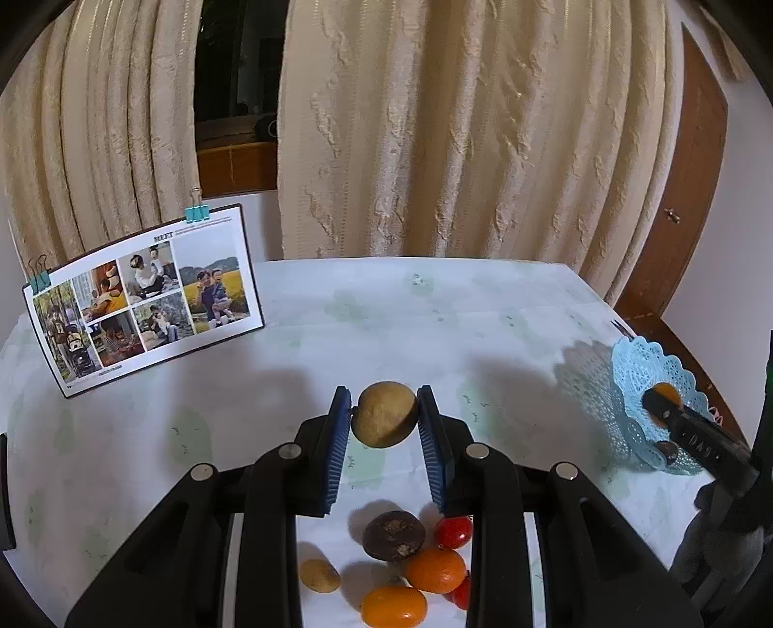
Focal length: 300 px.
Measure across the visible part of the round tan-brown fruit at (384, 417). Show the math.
Real size ≈ 2.7 cm
Edge pixels: (375, 447), (396, 382)
Size in pixels = √((396 - 375)² + (447 - 382)²) = 68 px
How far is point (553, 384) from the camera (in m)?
0.30
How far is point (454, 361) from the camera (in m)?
0.32
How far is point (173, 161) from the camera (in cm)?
38.4
